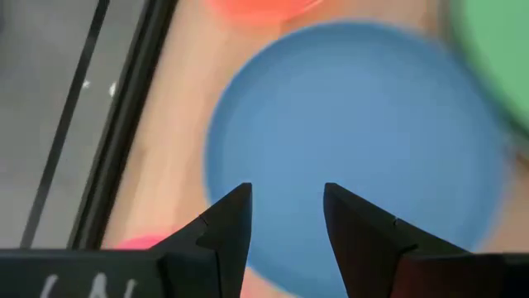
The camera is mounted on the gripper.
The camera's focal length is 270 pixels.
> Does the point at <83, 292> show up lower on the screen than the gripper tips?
yes
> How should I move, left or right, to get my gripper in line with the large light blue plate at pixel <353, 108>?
right
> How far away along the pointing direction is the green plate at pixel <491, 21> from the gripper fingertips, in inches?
~3.9 in
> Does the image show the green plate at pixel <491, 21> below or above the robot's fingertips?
above
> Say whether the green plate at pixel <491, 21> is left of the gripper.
no
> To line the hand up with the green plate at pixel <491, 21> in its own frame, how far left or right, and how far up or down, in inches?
right 5.5 in / up 3.0 in
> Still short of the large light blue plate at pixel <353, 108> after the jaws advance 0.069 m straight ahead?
yes
